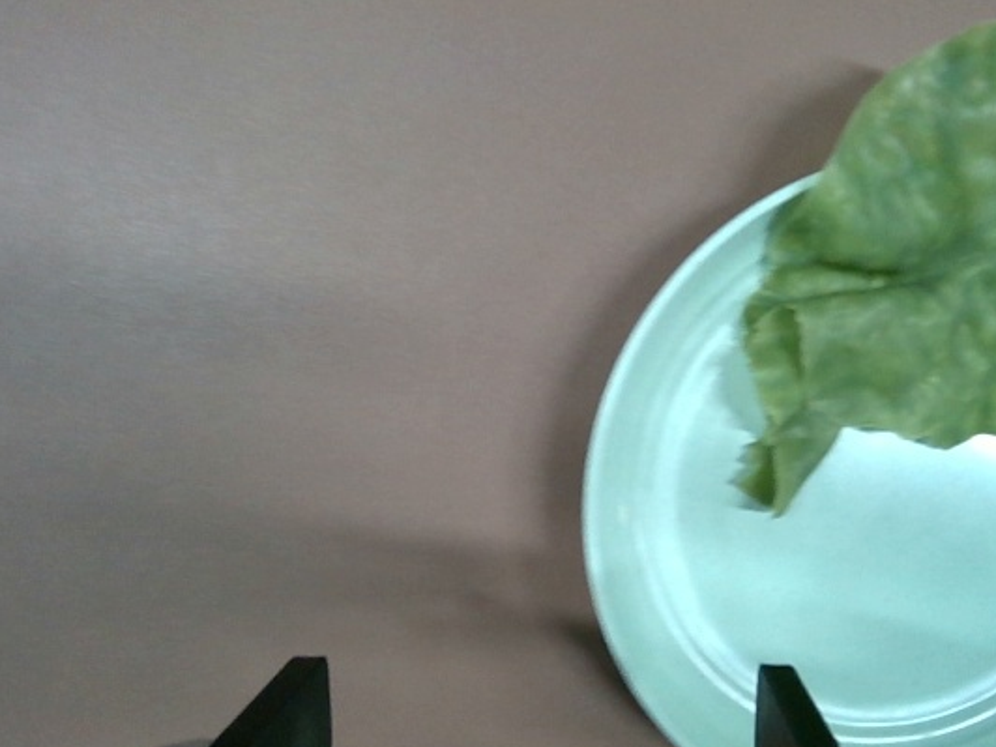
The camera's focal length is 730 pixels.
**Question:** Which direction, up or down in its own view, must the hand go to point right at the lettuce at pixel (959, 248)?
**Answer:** up

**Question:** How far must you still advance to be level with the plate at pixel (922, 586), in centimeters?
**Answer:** 6.6 centimetres

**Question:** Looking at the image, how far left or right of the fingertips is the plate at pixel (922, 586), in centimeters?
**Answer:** right by 11.5 centimetres

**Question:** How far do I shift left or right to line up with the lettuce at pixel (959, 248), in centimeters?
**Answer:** right by 11.2 centimetres

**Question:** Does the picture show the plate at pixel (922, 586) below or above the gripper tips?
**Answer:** above

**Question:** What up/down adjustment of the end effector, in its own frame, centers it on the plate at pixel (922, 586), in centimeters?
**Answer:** up by 0.5 centimetres

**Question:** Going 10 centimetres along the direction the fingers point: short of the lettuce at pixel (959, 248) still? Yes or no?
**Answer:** no

